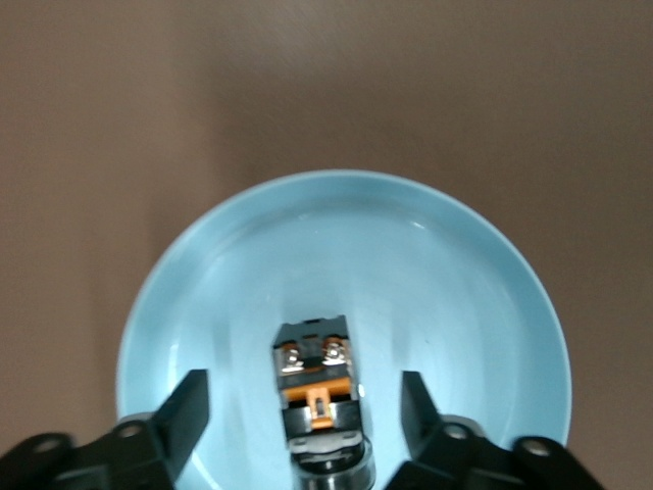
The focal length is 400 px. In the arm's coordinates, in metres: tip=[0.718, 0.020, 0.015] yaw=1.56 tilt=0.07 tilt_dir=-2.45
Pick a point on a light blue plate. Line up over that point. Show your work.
Light blue plate: pixel (441, 300)
Where the gripper would land: (304, 398)
Offset right in the image ≈ 0.060 m
Offset up in the image ≈ 0.039 m
Image right, in the arm's axes = (cos(yaw), sin(yaw)) = (cos(1.56), sin(1.56)) = (0.011, 1.000)
Image up, in the arm's axes = (-sin(yaw), cos(yaw)) = (-1.000, 0.011)
Move = offset right * image right + offset up * image up = 0.060 * (0.011, 1.000) + 0.039 * (-1.000, 0.011) = (-0.038, 0.060) m
Goal = tip + move = (0.718, 0.020) + (-0.038, 0.060) = (0.680, 0.080) m
Distance to move = sqrt((-0.038)^2 + 0.060^2) = 0.071 m
Lined up before moving (within 0.02 m)? 0.071 >= 0.02, so no
